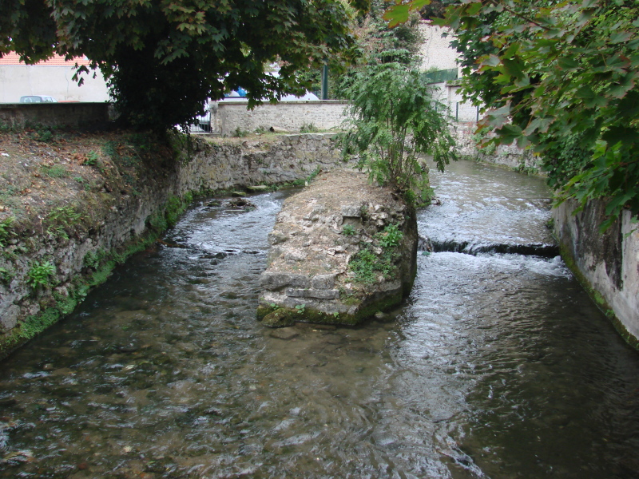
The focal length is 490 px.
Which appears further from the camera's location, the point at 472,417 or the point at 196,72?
the point at 196,72

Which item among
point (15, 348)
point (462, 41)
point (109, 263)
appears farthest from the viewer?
point (109, 263)

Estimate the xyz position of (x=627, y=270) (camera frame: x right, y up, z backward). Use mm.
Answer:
(4035, -403, -6445)

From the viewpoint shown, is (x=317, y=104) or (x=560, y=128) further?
(x=317, y=104)

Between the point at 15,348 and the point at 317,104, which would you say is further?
the point at 317,104

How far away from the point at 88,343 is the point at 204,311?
1.58 meters

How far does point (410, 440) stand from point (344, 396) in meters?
0.86

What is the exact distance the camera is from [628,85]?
2.58m

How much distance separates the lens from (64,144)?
996cm

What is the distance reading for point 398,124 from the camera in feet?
29.7

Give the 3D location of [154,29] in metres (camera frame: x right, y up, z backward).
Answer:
(-3.20, 4.09, -9.55)

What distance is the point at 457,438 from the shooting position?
4.45 m

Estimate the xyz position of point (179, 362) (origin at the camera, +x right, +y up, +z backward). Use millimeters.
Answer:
(-1618, -1415, -5676)

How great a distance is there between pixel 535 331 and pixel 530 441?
2.55 m

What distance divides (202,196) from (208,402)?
1154 centimetres

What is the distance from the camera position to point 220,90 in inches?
520

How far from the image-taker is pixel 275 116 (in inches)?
811

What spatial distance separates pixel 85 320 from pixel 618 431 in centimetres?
635

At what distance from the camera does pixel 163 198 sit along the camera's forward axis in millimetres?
11781

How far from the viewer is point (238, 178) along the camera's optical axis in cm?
1730

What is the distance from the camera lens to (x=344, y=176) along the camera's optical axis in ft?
34.7

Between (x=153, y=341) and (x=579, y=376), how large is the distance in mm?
5030

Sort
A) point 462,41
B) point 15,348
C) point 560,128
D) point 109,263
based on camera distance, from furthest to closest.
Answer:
point 109,263, point 15,348, point 462,41, point 560,128
